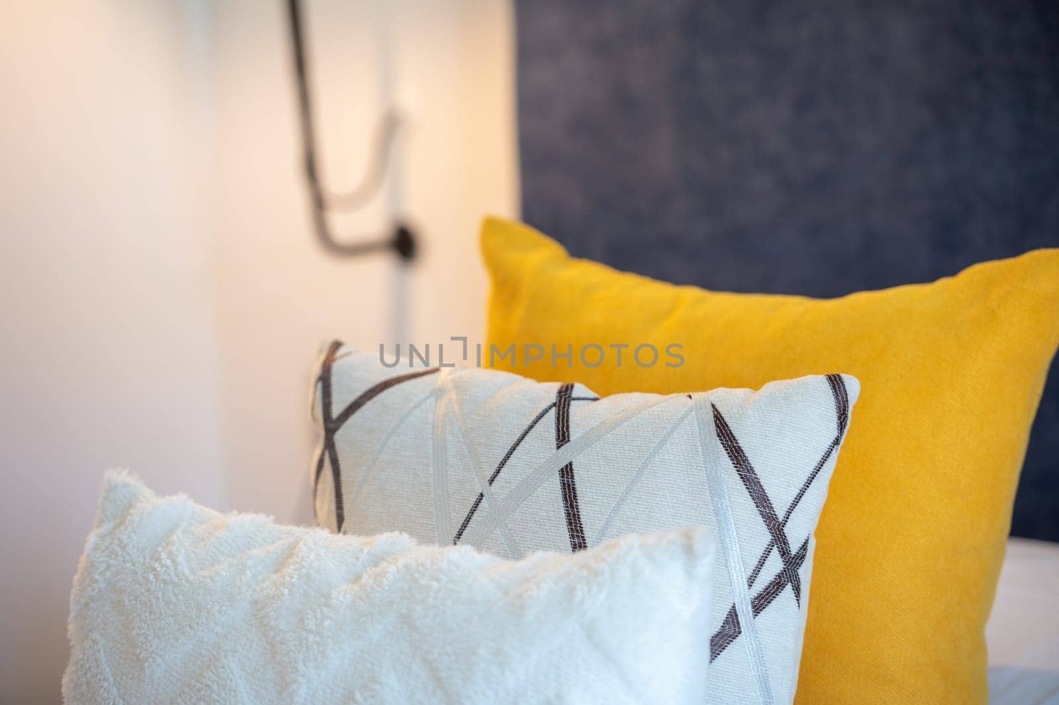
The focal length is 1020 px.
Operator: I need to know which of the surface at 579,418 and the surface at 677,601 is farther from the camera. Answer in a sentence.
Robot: The surface at 579,418 is more distant.
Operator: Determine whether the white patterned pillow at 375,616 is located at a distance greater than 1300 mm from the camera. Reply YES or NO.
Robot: NO
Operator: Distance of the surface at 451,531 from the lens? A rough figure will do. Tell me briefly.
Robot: Close to 880 mm.
